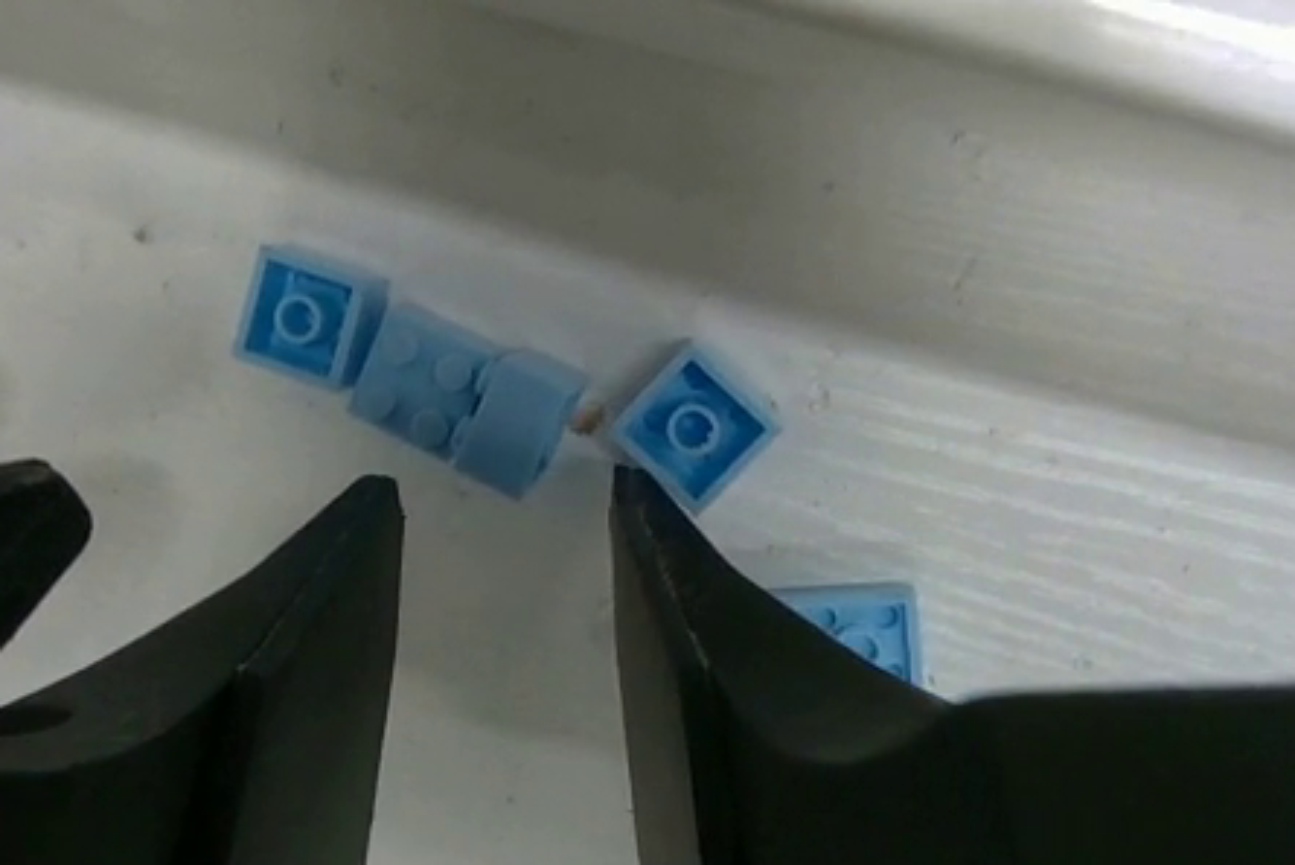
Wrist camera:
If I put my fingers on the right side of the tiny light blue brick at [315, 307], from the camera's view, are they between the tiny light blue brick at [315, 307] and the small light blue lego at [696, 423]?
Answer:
yes
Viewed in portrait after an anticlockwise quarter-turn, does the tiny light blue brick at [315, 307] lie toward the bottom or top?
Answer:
bottom
